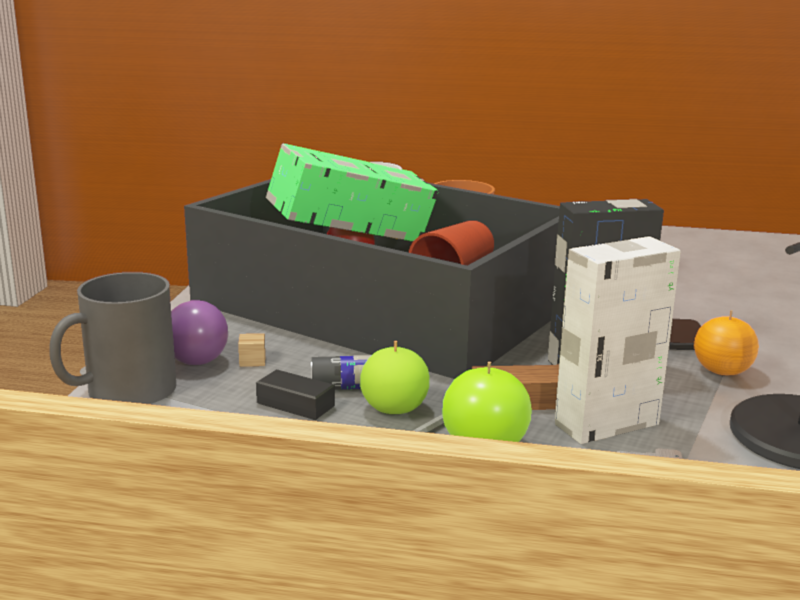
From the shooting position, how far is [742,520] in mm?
458

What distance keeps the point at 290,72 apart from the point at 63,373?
2704mm

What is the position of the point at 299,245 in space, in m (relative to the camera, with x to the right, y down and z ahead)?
(-0.108, -0.059, 1.071)

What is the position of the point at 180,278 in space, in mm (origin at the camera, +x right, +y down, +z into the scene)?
(-836, -82, 3792)

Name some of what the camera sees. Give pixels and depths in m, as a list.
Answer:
- block (251, 350): 1.023 m

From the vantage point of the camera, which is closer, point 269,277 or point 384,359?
point 384,359

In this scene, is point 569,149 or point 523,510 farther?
point 569,149

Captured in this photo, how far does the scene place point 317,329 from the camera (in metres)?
1.093

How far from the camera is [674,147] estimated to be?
136.39 inches

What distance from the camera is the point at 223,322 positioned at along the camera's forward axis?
1.016 m

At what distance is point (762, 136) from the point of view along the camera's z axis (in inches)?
134.90

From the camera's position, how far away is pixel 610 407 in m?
0.889

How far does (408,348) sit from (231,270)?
0.244 metres

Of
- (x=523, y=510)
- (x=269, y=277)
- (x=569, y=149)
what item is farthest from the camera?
(x=569, y=149)

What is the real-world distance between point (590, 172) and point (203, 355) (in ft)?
8.892

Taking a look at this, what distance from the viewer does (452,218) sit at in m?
1.253

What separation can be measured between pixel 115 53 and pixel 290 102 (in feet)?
2.091

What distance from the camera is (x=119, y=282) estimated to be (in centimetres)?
97.8
